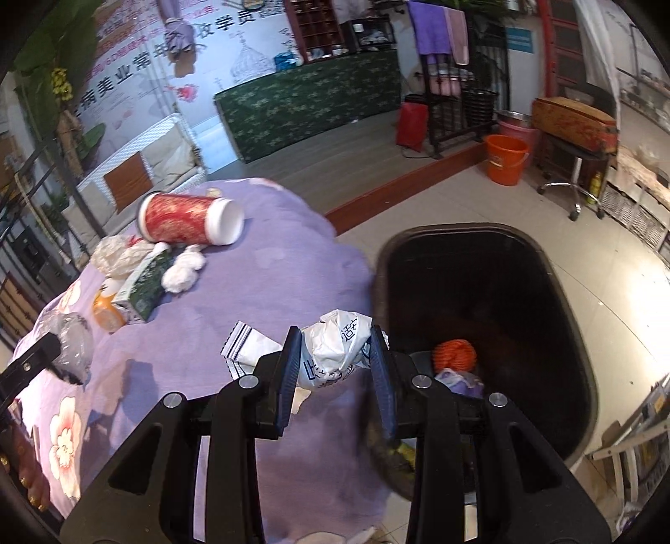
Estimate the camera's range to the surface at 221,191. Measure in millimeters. 442
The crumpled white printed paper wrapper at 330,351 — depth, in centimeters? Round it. 12
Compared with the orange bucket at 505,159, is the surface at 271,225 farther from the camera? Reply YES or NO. NO.
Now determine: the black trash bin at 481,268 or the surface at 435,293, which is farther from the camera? surface at 435,293
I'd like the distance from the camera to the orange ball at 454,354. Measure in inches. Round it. 17
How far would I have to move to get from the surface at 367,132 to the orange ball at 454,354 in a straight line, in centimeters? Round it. 208
